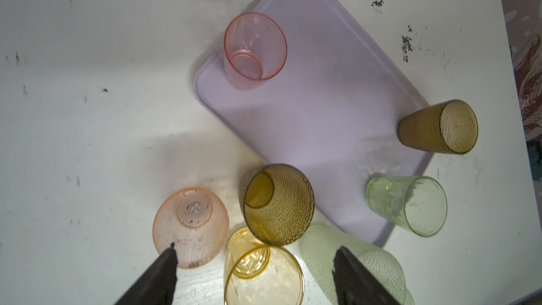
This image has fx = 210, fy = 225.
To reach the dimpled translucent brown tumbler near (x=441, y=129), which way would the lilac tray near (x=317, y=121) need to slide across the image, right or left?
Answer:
right
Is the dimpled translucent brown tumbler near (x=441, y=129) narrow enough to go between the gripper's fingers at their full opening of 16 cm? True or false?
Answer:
true
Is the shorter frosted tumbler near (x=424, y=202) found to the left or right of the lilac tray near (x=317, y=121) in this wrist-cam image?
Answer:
right
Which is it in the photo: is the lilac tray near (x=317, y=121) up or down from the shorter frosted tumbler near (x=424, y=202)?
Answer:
up
